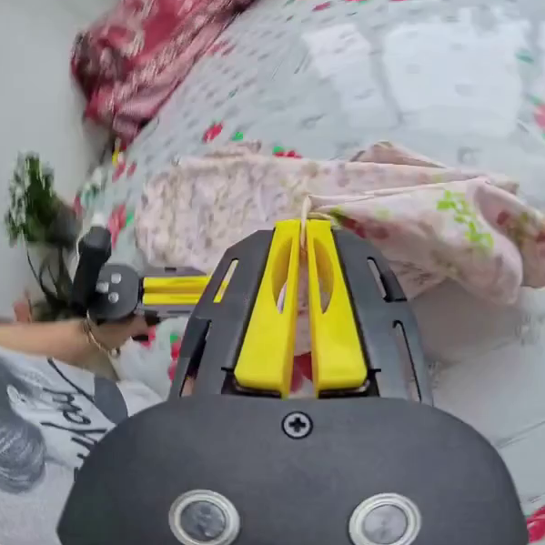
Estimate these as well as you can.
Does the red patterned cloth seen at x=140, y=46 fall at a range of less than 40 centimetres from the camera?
No.
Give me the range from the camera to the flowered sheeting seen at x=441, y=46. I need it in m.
Approximately 0.290 metres.
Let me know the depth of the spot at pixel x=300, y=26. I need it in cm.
Somewhere near 57.0 centimetres.
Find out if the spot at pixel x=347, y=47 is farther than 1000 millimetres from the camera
No.
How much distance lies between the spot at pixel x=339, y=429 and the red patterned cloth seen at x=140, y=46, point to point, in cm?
It's about 144.3 centimetres.
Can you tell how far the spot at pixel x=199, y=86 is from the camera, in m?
Depth: 0.781 metres.
